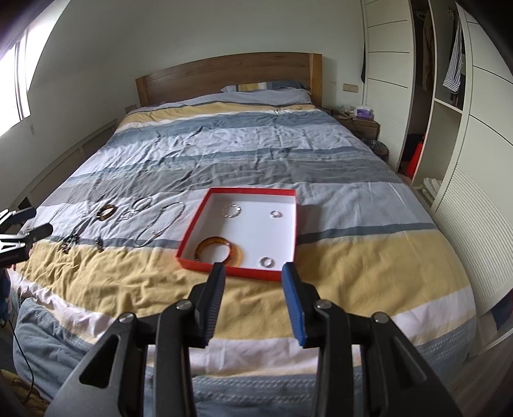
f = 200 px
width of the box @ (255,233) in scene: 22cm
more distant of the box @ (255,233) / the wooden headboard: the wooden headboard
